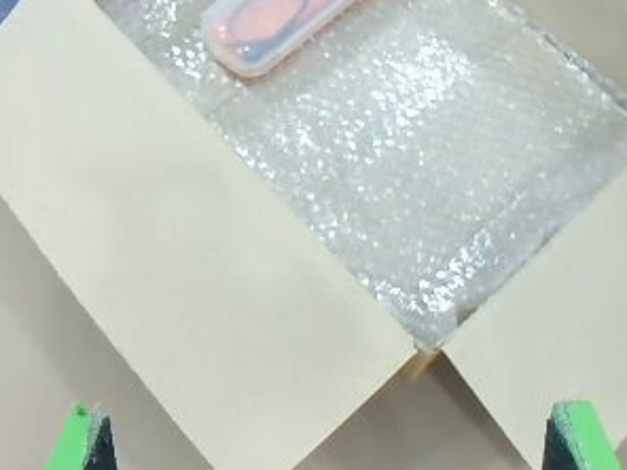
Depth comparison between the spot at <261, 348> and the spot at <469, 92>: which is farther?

The spot at <469, 92>.

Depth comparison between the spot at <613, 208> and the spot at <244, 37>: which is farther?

The spot at <244, 37>.

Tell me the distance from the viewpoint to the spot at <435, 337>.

~430 millimetres.

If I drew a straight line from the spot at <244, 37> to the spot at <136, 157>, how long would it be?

~137 millimetres.

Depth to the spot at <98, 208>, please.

~443 millimetres.

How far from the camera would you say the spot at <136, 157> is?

~435 millimetres.

